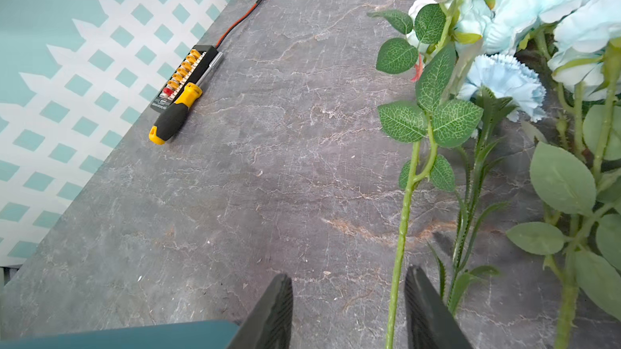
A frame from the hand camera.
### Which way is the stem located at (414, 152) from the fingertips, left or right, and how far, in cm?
Roughly 5.3 centimetres right.

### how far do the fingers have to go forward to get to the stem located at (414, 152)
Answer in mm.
About 119 millimetres.

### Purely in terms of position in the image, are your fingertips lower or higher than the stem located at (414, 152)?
The fingertips are lower in the image.

